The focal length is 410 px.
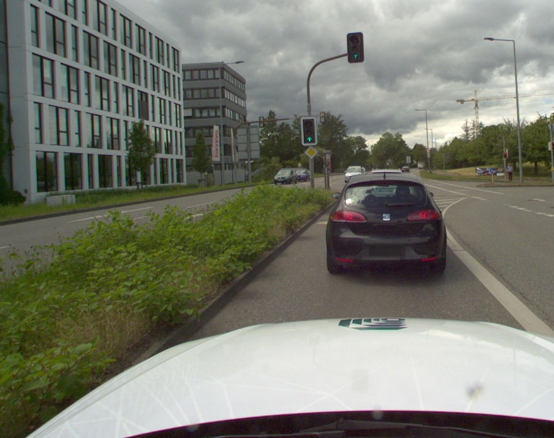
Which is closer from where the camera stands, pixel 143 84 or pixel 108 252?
pixel 108 252

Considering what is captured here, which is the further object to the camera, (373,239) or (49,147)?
(49,147)

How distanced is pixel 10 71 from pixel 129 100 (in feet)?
42.3

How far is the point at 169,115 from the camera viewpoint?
53055 mm

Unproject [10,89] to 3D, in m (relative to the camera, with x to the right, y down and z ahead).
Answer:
(-18.06, -9.25, 32.48)

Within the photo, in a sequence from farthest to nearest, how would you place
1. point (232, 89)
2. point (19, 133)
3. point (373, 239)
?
point (232, 89), point (19, 133), point (373, 239)

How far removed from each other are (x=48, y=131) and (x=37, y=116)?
50.4 inches

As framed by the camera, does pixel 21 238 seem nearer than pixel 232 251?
No

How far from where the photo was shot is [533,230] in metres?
8.45

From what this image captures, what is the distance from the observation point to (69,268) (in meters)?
5.70

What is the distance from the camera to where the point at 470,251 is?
683 centimetres

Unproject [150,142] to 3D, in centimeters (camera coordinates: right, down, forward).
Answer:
(-993, -645, 3624)

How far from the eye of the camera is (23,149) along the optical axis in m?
32.8

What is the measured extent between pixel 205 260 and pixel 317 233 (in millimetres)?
4273

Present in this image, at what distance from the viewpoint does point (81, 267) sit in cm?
546

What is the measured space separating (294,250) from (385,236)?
9.53 ft

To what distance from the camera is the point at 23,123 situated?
32601 mm

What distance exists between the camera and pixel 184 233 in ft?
21.5

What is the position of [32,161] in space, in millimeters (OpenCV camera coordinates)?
(-16633, -4280, 33123)

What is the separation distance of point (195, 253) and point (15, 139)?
105ft

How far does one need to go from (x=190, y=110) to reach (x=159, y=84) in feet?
80.8

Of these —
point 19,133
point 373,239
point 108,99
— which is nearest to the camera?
point 373,239

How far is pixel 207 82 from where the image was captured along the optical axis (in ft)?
241
